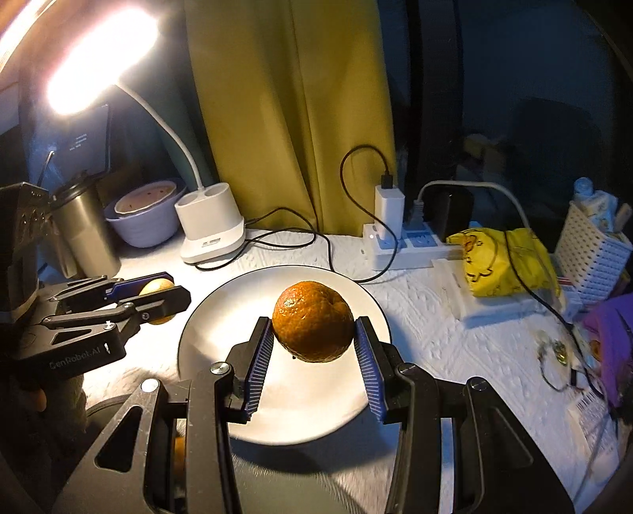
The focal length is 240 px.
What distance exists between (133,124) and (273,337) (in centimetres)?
50.0

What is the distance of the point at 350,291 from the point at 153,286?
16.9 cm

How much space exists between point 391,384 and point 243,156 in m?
0.323

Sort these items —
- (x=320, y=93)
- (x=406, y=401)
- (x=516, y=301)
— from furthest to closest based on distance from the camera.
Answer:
(x=320, y=93) → (x=516, y=301) → (x=406, y=401)

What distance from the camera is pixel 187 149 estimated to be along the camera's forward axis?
0.909ft

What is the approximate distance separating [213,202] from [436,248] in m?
0.303

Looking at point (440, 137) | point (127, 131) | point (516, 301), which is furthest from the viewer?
point (127, 131)

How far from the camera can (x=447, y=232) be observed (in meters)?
0.264

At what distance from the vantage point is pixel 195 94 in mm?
263

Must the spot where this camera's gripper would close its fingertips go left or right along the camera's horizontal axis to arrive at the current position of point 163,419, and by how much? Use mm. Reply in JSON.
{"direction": "left", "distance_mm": 48}

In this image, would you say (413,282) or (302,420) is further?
(413,282)

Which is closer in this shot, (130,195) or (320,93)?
(320,93)

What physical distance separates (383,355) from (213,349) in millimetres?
170

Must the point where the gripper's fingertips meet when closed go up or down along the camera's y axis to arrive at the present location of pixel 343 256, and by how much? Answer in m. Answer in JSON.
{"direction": "up", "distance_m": 0.040}

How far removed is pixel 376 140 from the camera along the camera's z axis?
24.7 centimetres

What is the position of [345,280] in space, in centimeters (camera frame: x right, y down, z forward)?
(3.1, 2.1, 23.4)

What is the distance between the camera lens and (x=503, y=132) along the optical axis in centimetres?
25.4

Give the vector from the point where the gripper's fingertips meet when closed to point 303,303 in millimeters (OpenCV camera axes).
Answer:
(-6, -16, -19)

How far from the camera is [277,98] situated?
0.760ft

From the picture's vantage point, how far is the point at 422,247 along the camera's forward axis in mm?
272

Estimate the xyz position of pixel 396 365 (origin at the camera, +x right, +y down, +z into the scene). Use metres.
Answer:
(0.031, 0.039, 0.080)

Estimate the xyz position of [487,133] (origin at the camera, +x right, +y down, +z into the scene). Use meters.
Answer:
(0.263, -0.189, 0.262)

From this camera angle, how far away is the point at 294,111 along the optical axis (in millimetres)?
254

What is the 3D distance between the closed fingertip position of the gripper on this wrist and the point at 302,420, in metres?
0.080

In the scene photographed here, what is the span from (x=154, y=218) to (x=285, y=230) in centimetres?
20.9

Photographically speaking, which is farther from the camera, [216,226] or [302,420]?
[216,226]

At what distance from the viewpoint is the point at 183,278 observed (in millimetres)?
292
